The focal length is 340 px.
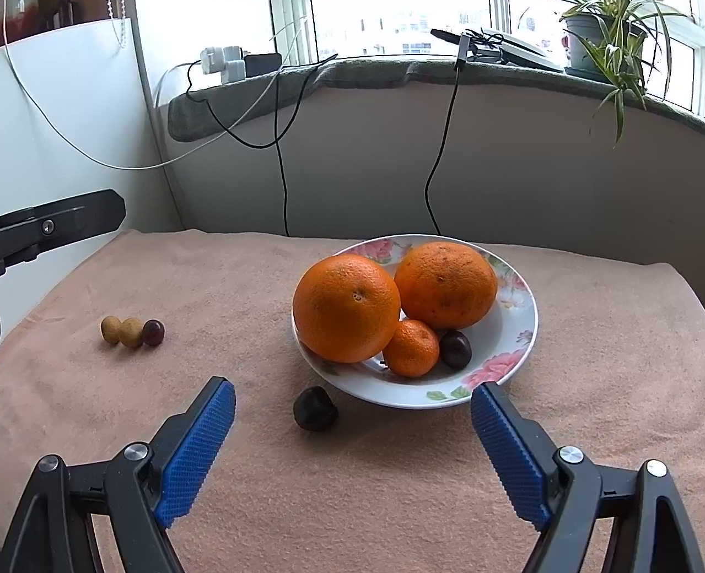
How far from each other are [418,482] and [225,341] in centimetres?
18.7

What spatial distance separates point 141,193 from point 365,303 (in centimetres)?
55.6

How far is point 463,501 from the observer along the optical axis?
148mm

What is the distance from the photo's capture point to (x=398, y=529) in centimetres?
14.0

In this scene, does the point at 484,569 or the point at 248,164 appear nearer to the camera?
the point at 484,569

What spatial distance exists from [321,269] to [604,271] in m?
0.302

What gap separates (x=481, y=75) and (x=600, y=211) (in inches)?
10.45

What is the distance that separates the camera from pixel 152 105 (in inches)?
19.04

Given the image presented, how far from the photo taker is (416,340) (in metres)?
0.204

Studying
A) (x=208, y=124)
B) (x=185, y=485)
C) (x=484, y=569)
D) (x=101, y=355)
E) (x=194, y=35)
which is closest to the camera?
(x=185, y=485)

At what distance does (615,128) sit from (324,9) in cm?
110.0

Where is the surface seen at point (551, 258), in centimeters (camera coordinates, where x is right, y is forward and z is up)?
(21.2, 31.7, 3.1)

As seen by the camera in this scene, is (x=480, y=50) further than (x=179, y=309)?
Yes

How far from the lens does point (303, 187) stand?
503 mm

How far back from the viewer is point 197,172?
54.5cm

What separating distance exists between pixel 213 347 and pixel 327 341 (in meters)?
0.134

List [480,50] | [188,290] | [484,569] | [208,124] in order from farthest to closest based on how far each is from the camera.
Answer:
[208,124] > [480,50] > [188,290] > [484,569]

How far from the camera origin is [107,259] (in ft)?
1.375

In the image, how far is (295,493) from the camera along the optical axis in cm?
16.0

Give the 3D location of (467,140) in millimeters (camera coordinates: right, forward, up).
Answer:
(153, 405, 195)

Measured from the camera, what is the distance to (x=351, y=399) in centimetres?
21.3

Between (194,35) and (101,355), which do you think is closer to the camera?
(101,355)

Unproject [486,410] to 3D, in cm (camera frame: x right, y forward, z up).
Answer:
(4.3, 9.8, -4.0)
